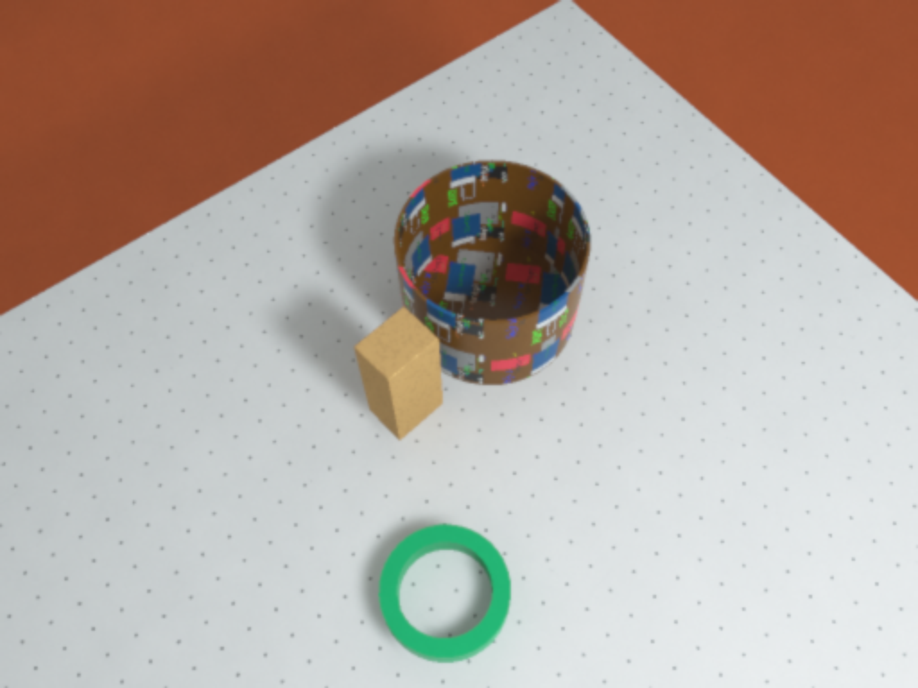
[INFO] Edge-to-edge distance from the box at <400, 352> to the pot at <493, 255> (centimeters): 1.7
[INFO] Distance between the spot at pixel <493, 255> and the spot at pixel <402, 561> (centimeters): 31.9
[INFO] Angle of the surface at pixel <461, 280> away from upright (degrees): 90
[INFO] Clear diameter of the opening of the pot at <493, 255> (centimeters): 15.9
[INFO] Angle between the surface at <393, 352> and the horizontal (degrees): 0
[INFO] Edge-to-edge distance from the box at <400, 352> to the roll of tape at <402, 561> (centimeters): 8.9
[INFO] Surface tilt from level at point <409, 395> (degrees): 90
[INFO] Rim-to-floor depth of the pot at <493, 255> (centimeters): 11.7
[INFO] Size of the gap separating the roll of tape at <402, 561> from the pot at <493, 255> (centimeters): 13.9
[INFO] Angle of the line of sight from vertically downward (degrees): 28
